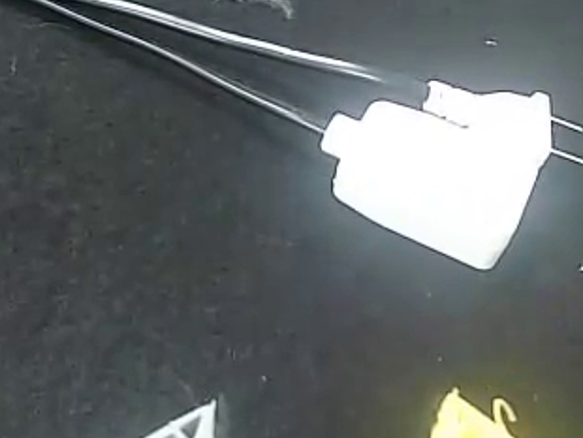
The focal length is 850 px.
> If you stretched a string from the point at [341, 40] straight to the loose plug seen at [486, 111], how long would it be?
approximately 2.2 inches
> How far back from the lens is the loose plug seen at [486, 111]?
approximately 9.3 inches
> What is the depth value of the point at [369, 420]?
approximately 7.9 inches
